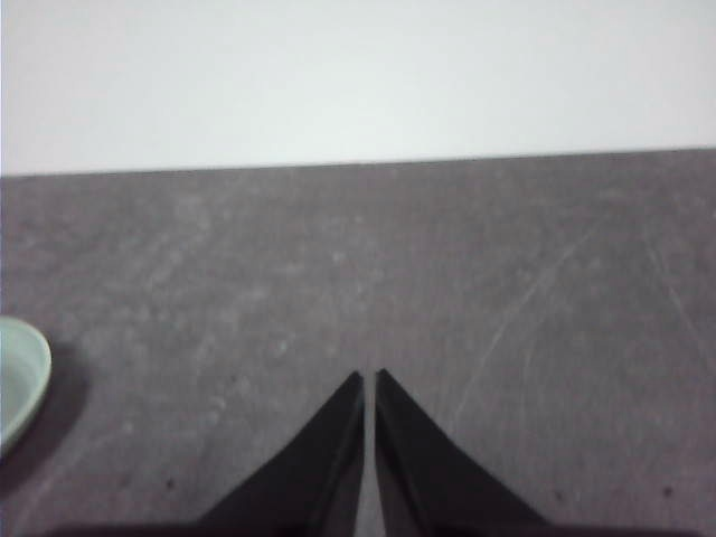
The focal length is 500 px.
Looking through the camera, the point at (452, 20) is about 63.6 centimeters away.
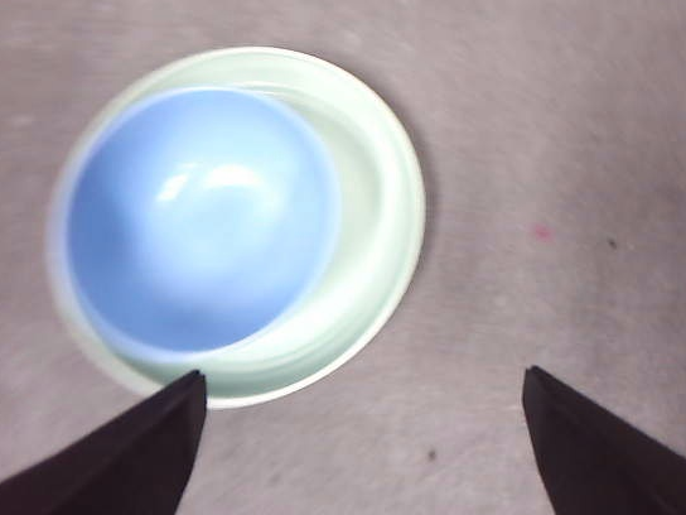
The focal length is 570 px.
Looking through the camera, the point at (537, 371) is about 11.7 centimeters away.
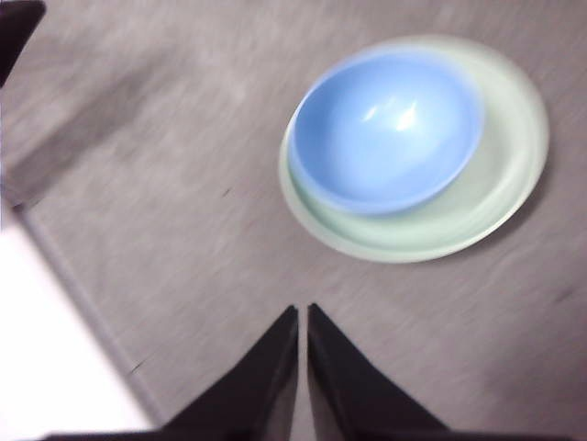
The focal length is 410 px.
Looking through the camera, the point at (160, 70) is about 47.2 centimeters away.
